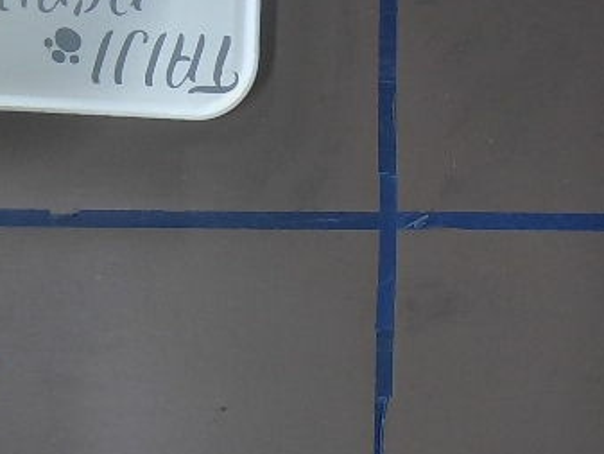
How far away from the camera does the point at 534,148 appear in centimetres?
46.1

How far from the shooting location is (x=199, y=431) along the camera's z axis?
0.478 meters

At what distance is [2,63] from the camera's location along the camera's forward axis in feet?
1.571

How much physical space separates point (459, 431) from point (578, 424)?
0.069m

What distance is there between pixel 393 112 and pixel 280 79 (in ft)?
0.214

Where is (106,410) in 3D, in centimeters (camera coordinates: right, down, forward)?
(-11.2, 10.5, 48.0)

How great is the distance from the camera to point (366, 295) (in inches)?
18.53

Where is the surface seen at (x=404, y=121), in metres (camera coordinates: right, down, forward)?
(0.057, -0.059, 0.466)

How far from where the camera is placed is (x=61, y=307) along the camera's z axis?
48.1 cm

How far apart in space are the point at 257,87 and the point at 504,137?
141 mm

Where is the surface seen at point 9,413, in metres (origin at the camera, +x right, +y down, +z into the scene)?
(-0.167, 0.107, 0.483)

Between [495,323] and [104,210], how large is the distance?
231 mm

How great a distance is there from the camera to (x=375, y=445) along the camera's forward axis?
47.3 centimetres

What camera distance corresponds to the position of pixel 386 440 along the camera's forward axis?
47.3 cm

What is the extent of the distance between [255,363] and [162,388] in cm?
5.5

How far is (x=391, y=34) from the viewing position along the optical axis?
0.465m

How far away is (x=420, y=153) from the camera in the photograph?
0.466 metres

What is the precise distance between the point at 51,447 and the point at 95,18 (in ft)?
0.797
